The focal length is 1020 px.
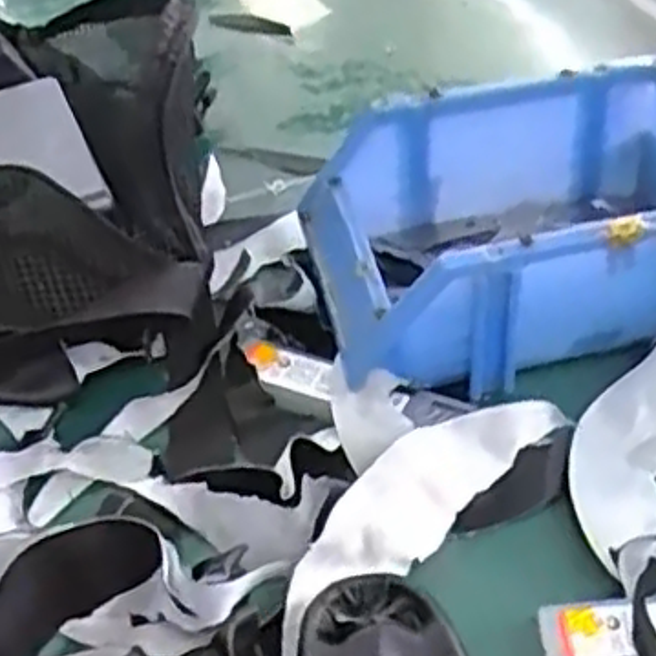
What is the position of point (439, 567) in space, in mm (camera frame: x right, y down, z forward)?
(41, 87, 372)

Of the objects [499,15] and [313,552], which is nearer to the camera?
[313,552]

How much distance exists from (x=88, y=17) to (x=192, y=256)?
0.916ft

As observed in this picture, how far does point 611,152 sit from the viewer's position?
50.0 cm

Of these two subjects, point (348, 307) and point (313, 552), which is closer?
point (313, 552)

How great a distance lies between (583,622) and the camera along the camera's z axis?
339 millimetres

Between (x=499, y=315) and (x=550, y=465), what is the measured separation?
0.202 feet

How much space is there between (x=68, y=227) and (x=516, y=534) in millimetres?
224

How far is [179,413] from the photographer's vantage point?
432mm

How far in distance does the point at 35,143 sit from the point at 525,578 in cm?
36.2

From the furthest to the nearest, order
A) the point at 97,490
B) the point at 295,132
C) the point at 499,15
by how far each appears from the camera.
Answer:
1. the point at 499,15
2. the point at 295,132
3. the point at 97,490

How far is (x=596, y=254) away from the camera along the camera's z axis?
1.290 feet

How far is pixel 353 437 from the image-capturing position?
0.412 meters

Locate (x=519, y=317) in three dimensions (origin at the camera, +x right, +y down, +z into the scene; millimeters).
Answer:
(76, -4, 405)

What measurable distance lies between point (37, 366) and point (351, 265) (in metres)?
0.141

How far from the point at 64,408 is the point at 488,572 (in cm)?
18.7

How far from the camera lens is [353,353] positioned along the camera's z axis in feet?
1.362

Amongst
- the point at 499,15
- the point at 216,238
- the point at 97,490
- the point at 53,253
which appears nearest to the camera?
the point at 97,490

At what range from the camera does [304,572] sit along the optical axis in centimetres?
35.6

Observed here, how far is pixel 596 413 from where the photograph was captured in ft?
1.369

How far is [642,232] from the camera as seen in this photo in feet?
1.273

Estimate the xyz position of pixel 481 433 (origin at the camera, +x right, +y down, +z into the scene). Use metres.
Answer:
(0.059, 0.041, 0.394)
